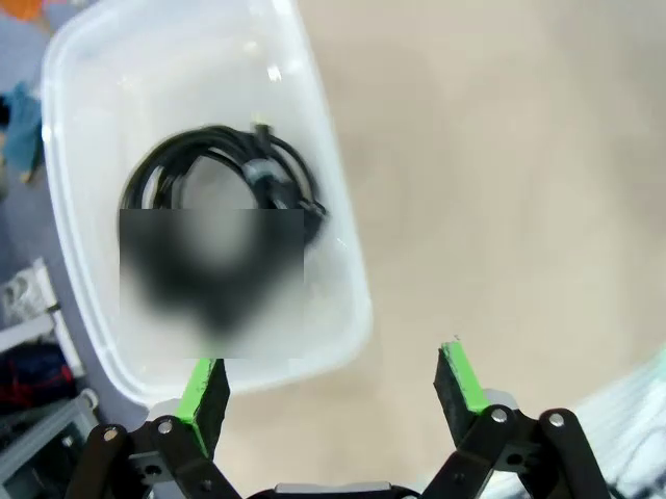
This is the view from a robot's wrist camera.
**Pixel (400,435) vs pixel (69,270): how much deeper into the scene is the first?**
147 mm

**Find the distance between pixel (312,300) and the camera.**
362 mm

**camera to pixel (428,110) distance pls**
348 mm

